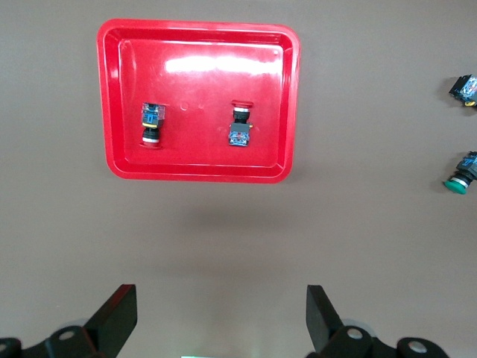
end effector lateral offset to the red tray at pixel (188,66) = left by 3.2 inches
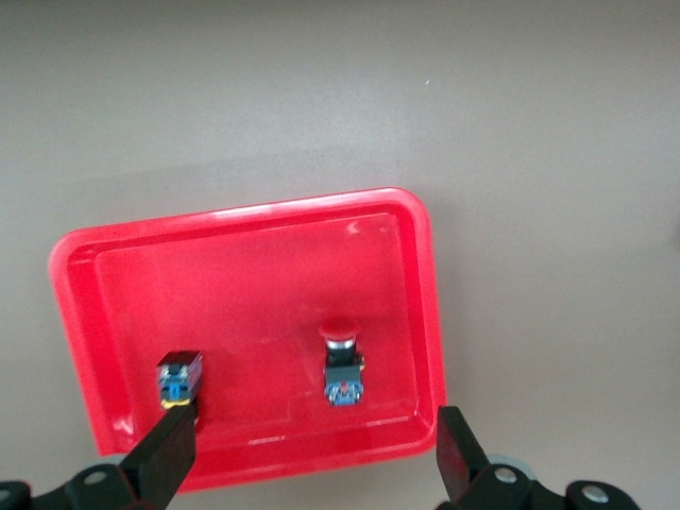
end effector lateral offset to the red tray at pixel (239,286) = left by 3.5 inches
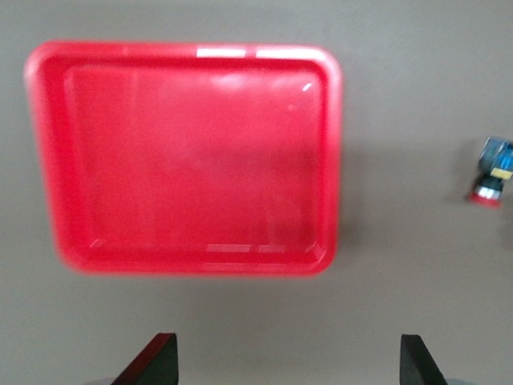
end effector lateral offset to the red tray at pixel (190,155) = left by 5.4 inches
